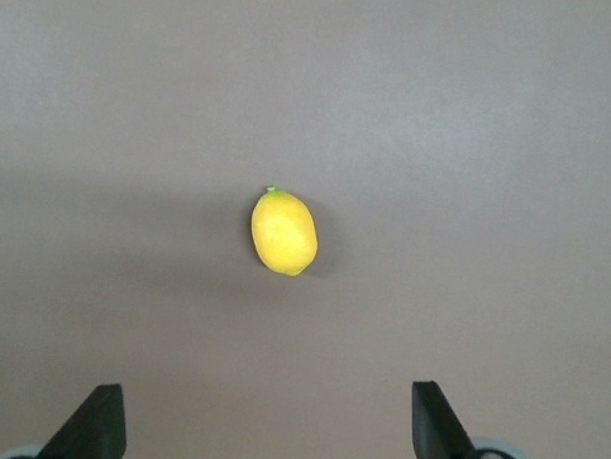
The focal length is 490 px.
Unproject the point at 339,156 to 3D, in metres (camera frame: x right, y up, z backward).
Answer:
(0.035, 0.075, -0.497)

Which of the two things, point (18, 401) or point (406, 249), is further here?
point (18, 401)

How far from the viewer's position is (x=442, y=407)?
0.133 m

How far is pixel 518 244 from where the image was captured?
0.502 m

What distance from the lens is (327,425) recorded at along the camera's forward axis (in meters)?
0.538

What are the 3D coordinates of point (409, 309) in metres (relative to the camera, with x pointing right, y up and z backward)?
(0.108, -0.083, -0.516)

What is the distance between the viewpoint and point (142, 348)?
0.532m

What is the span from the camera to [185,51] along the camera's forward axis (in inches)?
19.09

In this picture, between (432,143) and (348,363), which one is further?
(348,363)

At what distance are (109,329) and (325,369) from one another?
0.237 metres

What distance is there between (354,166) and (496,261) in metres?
0.176

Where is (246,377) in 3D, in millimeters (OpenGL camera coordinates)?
(-64, -159, -533)

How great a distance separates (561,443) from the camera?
53.1 centimetres

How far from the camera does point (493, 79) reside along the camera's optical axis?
0.479 meters

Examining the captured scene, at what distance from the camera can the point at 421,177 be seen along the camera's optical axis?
49.7 centimetres

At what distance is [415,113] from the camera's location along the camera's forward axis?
0.487m

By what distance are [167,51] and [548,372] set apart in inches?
20.35

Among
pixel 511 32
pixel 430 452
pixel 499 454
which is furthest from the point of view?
pixel 511 32

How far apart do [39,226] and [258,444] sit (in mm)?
333

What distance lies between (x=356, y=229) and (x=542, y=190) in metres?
0.192

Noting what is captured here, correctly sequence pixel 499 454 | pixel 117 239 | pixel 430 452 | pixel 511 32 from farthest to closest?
pixel 117 239
pixel 511 32
pixel 430 452
pixel 499 454

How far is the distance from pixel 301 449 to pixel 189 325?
0.603ft
